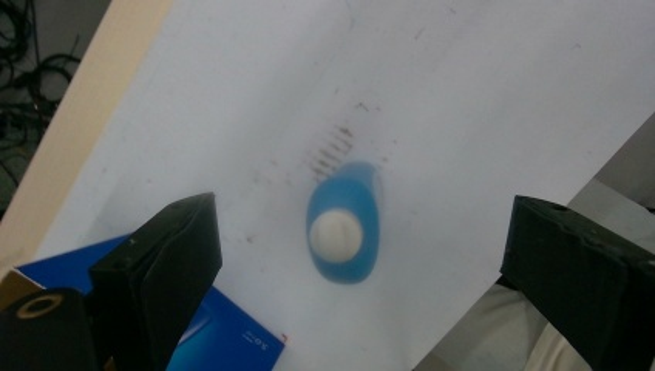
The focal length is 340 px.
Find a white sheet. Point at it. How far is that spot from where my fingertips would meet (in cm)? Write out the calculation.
Where the fingertips would meet: pixel (356, 208), depth ≈ 11.4 cm
White sheet: pixel (479, 99), depth ≈ 35.7 cm
Ahead = object depth - fingertip depth = 35.7 - 11.4 = 24.3 cm
Right of the fingertips ≈ 15.3 cm
Down from the fingertips ≈ -9.9 cm
Distance = √(ahead² + right² + down²) = √(24.3² + 15.3² + (-9.9)²) = 30.4 cm
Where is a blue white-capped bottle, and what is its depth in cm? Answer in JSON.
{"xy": [345, 224], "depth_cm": 20.3}
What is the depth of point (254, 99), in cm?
40.0
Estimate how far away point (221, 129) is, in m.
0.41
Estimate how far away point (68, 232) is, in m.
0.47
